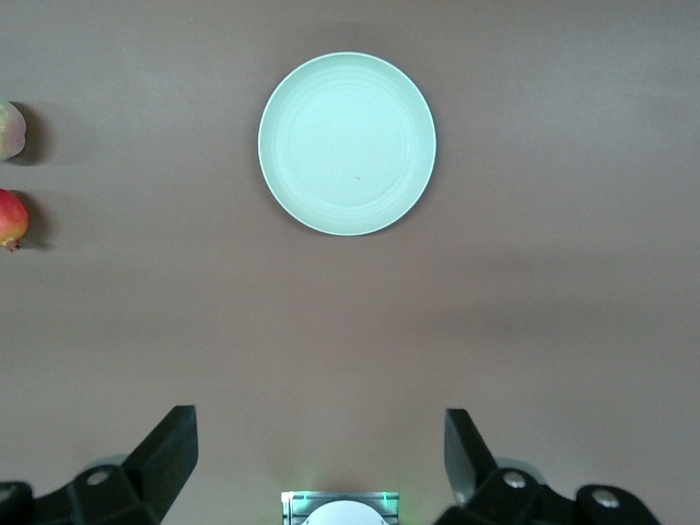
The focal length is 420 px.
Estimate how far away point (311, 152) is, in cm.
56.2
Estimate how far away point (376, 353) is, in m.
0.641
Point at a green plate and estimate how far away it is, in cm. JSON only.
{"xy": [346, 137], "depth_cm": 55.9}
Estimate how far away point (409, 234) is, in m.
0.595
